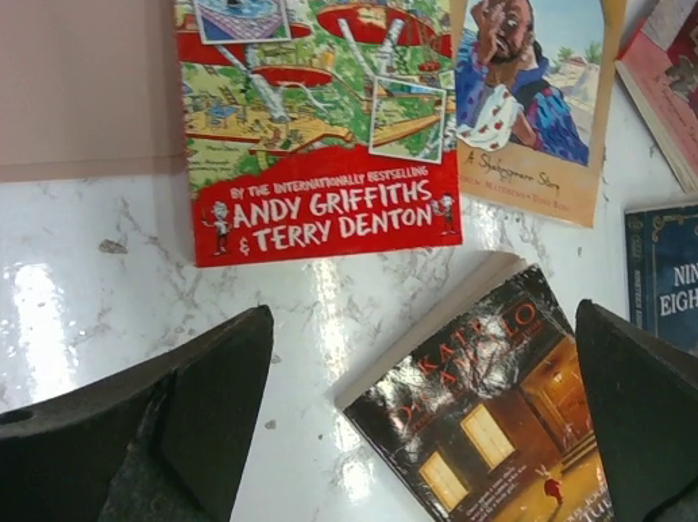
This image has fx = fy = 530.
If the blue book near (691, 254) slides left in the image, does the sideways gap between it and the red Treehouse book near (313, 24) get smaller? Yes.
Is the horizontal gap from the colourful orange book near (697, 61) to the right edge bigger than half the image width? No.
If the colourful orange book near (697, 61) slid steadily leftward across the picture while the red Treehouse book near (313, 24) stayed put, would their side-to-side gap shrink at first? Yes.
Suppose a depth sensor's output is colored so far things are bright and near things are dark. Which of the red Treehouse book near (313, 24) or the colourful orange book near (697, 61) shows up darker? The red Treehouse book.
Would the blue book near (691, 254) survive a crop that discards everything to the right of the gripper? No.
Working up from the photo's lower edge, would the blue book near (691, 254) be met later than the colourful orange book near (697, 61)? No.
